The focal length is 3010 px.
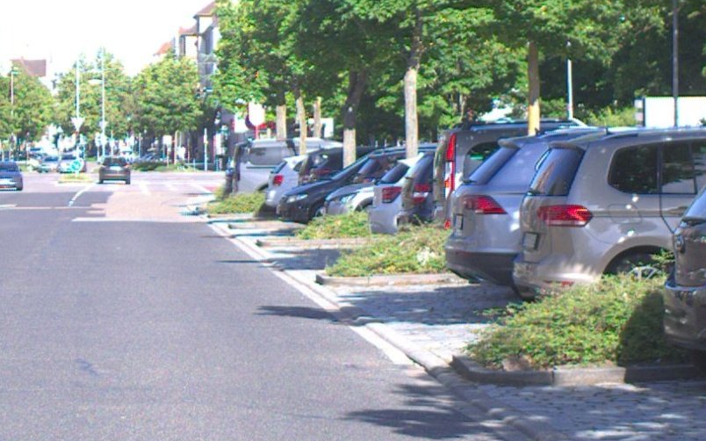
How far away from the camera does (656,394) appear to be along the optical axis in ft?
62.9

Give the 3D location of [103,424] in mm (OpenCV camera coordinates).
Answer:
(-1377, 1121, 16561)

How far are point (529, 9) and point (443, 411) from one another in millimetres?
16916

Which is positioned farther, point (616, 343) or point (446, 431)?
point (616, 343)

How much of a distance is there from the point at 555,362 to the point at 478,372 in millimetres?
861

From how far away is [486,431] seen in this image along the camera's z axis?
16.9 meters

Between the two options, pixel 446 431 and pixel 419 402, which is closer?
pixel 446 431

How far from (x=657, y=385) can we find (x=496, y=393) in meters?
1.07

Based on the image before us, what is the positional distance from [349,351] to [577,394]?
393 centimetres

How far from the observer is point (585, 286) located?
24.7 m

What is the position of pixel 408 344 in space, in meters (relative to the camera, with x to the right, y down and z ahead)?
(0.45, 0.99, 24.34)

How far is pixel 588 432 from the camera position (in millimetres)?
16567

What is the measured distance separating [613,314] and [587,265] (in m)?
3.99

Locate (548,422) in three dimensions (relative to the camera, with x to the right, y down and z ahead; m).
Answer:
(1.11, 1.14, 17.32)

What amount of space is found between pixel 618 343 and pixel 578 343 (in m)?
0.27

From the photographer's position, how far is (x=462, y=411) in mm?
18501

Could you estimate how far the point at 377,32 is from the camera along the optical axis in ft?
164

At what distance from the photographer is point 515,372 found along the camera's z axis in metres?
20.2

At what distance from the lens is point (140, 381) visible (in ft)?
66.0

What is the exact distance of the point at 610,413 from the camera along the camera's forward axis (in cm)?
1796
